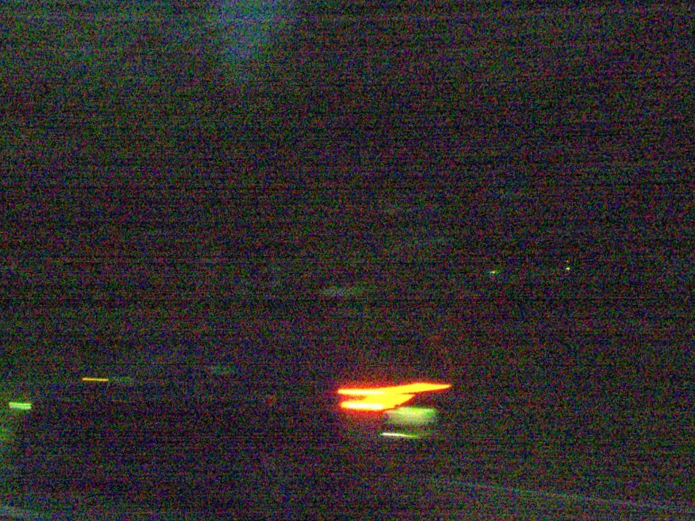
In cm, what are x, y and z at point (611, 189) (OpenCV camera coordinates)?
(394, -100, 1166)

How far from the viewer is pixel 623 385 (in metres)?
11.5

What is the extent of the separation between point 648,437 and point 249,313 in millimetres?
8127

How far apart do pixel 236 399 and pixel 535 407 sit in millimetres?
6321

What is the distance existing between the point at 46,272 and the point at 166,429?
520 inches

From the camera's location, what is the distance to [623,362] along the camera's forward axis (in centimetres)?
1168

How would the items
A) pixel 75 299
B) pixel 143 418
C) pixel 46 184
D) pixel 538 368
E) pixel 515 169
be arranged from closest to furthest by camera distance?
pixel 143 418, pixel 538 368, pixel 515 169, pixel 46 184, pixel 75 299

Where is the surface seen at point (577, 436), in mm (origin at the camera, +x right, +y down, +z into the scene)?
(3154, 2367, 10287)

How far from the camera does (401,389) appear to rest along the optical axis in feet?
17.9

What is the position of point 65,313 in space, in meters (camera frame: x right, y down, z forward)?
(-7.19, 1.27, 17.44)

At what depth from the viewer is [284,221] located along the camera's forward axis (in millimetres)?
15359

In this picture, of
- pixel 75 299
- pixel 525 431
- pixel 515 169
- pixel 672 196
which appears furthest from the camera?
pixel 75 299

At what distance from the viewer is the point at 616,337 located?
12543 millimetres

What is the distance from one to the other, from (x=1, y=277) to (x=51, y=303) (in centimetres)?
261

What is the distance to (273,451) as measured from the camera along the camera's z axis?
5.70m

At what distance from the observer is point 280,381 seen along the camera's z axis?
703 centimetres

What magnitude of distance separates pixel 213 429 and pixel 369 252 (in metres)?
9.07

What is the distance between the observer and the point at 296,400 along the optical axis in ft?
18.7

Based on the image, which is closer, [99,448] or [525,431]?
[99,448]

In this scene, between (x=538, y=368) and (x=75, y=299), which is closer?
(x=538, y=368)

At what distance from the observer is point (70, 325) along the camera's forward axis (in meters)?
17.7

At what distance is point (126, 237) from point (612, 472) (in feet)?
40.0

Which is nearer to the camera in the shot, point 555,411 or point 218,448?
point 218,448
